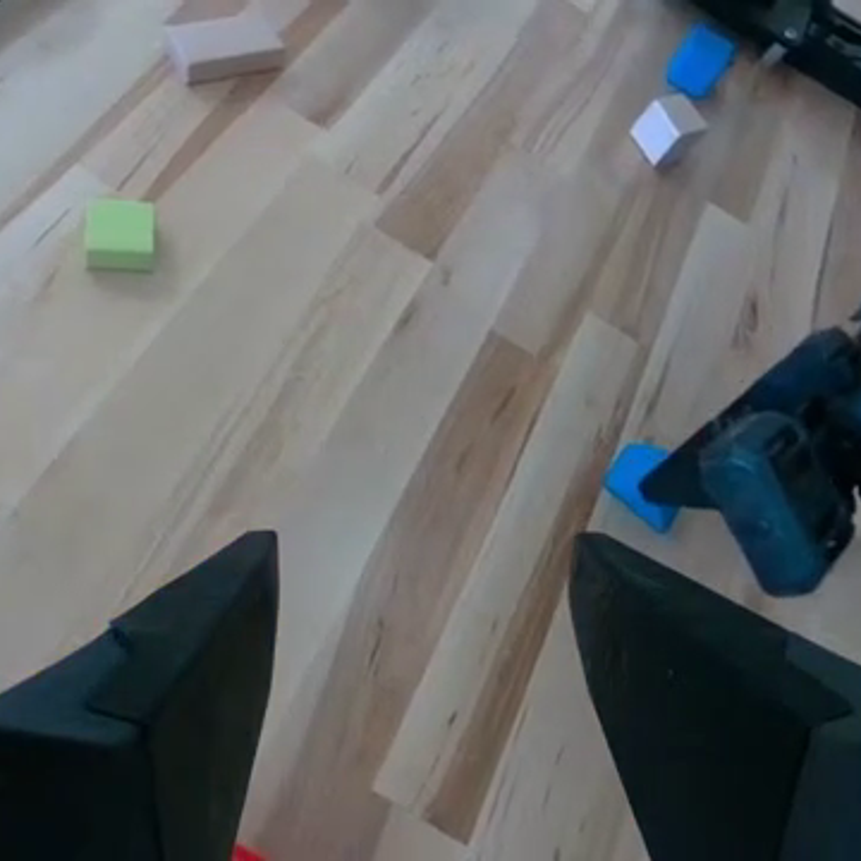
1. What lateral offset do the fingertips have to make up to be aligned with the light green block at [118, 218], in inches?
left by 5.0
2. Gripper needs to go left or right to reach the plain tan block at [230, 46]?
left
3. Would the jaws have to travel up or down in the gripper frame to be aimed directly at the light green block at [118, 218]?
up
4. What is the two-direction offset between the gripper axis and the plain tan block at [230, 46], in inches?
left by 3.5; up by 4.6
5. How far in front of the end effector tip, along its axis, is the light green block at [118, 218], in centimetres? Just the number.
28.0
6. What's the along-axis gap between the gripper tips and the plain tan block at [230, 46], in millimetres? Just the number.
398
